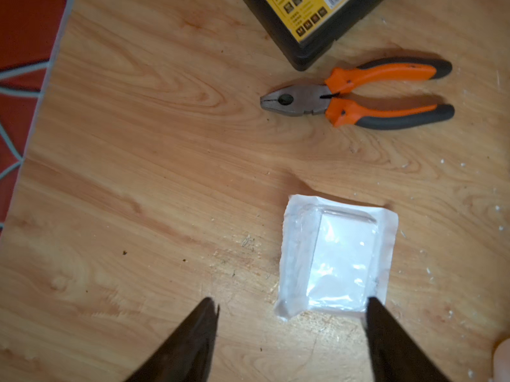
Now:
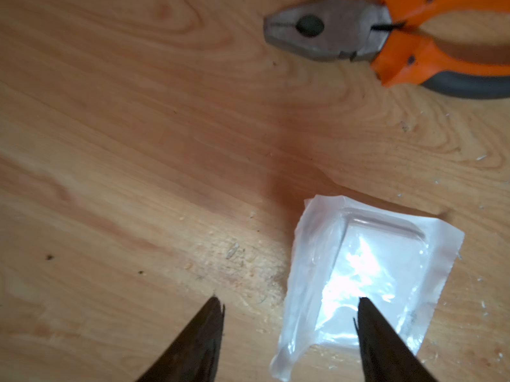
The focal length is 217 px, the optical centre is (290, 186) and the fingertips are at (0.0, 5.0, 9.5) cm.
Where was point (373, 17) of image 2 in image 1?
[320, 92]
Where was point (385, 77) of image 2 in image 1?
[333, 122]
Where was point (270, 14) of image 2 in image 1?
[263, 95]
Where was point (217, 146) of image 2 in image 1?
[235, 171]
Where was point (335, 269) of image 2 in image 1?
[316, 248]
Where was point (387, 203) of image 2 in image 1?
[347, 200]
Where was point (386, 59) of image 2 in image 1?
[330, 113]
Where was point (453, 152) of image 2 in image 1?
[385, 163]
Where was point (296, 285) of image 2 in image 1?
[288, 255]
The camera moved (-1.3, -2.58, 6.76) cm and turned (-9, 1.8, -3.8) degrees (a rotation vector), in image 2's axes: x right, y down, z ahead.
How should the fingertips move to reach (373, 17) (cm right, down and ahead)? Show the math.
Match in image 1: (320, 92)
Lens distortion: small
Corrected for the turn = (320, 92) rotated by (9, -1.8, 3.8) degrees = (323, 51)
Shift in x = 323 - 373 = -50 px
Pixels from centre = 323 - 290 = 33 px
Depth = (focal length · move right - pixels from centre · move ahead) / shift = (217 · (-1.3) - 33 · 6.76) / (-50) = (-282.1 - 223.08) / (-50) = -505.18 / (-50) = 10.1 cm
Right of the camera ≈ 3.9 cm
Down from the camera ≈ -7.4 cm
Offset = (right, down, depth) - fingertips = (3.9, -7.4, 10.1) - (0.0, 5.0, 9.5) = (3.9, -12.4, 0.6) cm
Would the fingertips close on that exact spot? no
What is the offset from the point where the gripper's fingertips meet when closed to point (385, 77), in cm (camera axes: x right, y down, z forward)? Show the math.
Match in image 1: (333, 122)
Lens distortion: small
Corrected for the turn = (333, 122) rotated by (9, -1.8, 3.8) degrees = (334, 86)
Shift in x = 334 - 385 = -51 px
Pixels from centre = 334 - 290 = 44 px
Depth = (focal length · move right - pixels from centre · move ahead) / shift = (217 · (-1.3) - 44 · 6.76) / (-51) = (-282.1 - 297.44) / (-51) = -579.54 / (-51) = 11.4 cm
Right of the camera ≈ 5.0 cm
Down from the camera ≈ -5.3 cm
Offset = (right, down, depth) - fingertips = (5.0, -5.3, 11.4) - (0.0, 5.0, 9.5) = (5.0, -10.3, 1.9) cm
Would the fingertips close on that exact spot? no
